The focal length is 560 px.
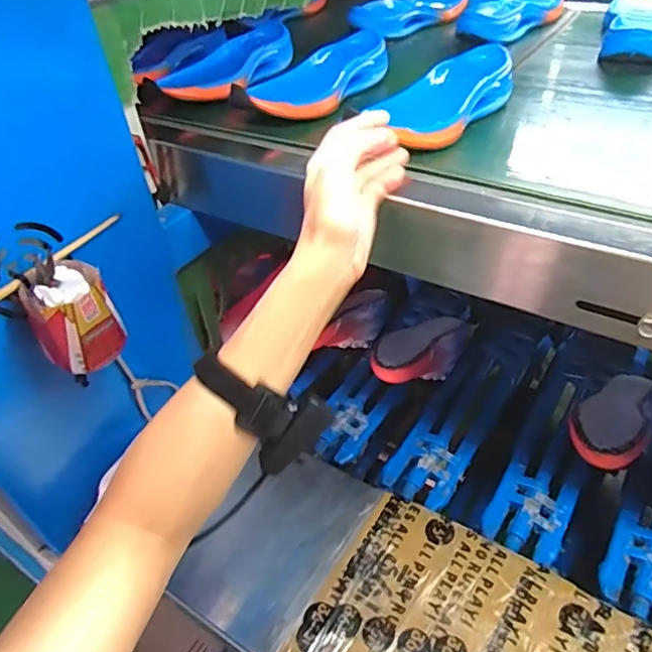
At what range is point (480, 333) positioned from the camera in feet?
3.081

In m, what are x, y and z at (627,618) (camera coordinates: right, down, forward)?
(0.303, 0.294, 0.555)

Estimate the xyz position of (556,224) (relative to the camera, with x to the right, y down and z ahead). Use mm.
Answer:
(177, -78, 427)

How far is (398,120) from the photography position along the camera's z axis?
60.7 centimetres

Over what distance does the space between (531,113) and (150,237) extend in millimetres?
438

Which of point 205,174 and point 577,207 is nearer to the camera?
point 577,207

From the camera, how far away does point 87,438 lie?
0.676 metres

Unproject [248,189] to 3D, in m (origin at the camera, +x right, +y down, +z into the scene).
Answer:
(-0.099, -0.174, 0.718)

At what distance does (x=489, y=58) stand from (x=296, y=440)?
1.599ft

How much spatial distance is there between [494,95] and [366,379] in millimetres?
445

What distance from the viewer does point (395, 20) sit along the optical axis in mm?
848

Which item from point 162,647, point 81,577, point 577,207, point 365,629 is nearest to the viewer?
point 81,577

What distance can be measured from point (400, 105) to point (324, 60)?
0.173 m

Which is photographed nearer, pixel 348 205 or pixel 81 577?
pixel 81 577

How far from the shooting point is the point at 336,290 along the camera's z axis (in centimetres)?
41.1

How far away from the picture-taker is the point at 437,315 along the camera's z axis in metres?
0.937

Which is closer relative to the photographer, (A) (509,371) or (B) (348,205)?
(B) (348,205)

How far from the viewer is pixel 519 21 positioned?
789 millimetres

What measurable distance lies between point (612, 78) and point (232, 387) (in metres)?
0.609

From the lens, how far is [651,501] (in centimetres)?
68.3

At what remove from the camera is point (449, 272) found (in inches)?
29.03

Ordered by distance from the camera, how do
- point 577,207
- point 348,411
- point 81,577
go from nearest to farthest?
1. point 81,577
2. point 577,207
3. point 348,411

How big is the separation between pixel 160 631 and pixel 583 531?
732 millimetres
